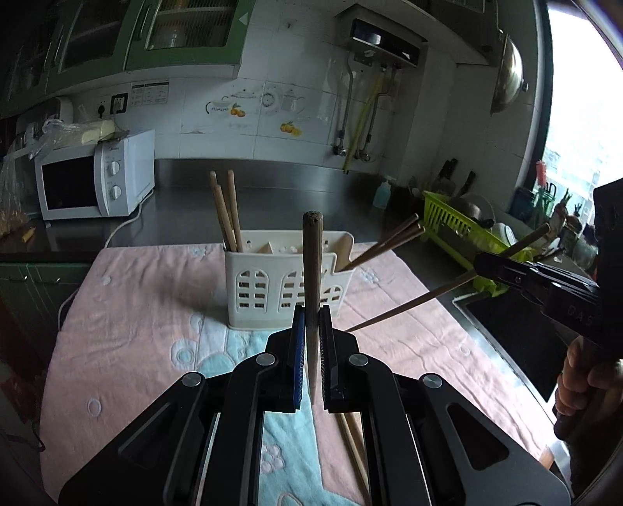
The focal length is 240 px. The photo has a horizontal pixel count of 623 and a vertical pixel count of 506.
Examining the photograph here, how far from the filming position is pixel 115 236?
486mm

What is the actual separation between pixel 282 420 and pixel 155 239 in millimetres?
519

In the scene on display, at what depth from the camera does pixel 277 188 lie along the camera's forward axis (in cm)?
106.8

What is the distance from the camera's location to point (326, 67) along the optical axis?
833 millimetres

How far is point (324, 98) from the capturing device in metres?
0.92

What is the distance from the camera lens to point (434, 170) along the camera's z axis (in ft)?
3.62

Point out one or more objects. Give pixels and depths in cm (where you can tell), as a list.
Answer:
- pink towel (136, 311): 31.7 cm
- white holder (288, 280): 32.5 cm
- microwave (94, 179)

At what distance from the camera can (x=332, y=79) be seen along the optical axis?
874 millimetres

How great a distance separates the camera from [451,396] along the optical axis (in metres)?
0.05

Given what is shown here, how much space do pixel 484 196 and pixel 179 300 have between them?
3.803 feet

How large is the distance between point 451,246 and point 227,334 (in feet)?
2.37

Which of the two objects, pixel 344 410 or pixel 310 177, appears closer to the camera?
pixel 344 410

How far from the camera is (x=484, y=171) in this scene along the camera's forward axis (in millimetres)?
835

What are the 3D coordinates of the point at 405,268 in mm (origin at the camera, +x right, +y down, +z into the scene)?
(248, 46, 620)

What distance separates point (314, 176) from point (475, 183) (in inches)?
30.36

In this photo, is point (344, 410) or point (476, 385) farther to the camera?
point (476, 385)

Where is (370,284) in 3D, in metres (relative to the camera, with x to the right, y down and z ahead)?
(0.127, 0.074, 0.525)

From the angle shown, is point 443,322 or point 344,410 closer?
point 344,410
